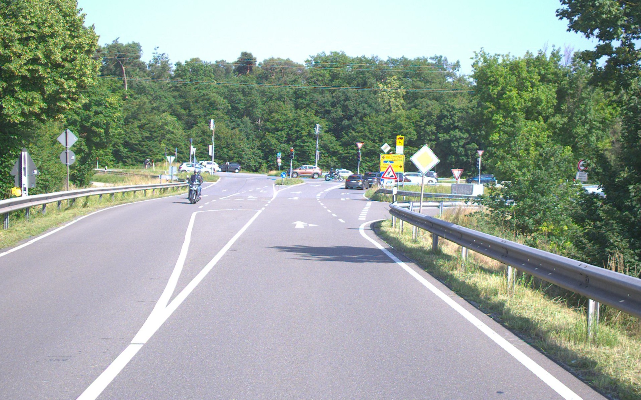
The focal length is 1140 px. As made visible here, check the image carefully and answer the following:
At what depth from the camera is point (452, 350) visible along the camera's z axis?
403 inches

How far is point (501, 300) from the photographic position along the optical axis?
46.2 ft

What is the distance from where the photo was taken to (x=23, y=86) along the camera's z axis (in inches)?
1546

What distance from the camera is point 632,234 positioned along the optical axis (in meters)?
16.0

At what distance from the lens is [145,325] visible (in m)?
11.6

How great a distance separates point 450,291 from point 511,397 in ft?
24.5

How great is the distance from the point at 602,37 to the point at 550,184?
63.0 ft

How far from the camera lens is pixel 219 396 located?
794 cm

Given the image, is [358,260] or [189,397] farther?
[358,260]

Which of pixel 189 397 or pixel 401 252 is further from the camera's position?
pixel 401 252

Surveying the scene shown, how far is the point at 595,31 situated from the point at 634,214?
2.70 meters

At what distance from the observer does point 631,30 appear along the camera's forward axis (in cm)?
1654

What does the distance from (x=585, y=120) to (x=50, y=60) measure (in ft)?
123

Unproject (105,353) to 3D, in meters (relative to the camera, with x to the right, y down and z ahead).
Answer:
(-1.81, 1.34, 9.77)

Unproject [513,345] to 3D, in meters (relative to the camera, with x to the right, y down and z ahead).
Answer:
(1.80, 1.38, 10.56)

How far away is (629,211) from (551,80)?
176 feet

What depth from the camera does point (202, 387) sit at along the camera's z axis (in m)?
8.35

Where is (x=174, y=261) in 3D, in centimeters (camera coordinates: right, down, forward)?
(-248, 113, 1968)

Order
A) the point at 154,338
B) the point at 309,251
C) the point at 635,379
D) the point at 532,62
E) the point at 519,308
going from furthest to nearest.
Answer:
the point at 532,62 > the point at 309,251 > the point at 519,308 > the point at 154,338 > the point at 635,379

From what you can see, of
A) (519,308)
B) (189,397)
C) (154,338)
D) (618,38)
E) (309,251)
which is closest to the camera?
(189,397)

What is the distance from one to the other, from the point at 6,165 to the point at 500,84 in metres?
35.5

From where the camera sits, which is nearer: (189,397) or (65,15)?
(189,397)

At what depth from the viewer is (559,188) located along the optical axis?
38266mm
